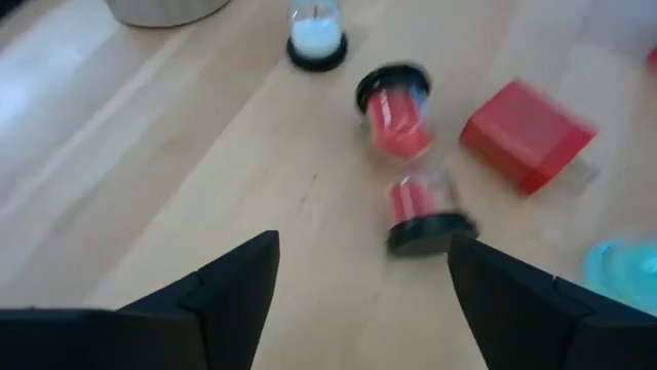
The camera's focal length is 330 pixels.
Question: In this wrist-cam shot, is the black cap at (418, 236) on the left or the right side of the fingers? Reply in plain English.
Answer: Horizontally, the black cap at (418, 236) is offset from the gripper to the right.

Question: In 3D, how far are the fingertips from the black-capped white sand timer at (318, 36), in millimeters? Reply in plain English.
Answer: The gap between the jaw tips and the black-capped white sand timer at (318, 36) is about 175 mm.

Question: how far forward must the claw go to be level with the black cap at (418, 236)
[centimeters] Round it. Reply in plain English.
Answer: Looking down the gripper's axis, the fingertips are behind the black cap at (418, 236) by 4 cm.

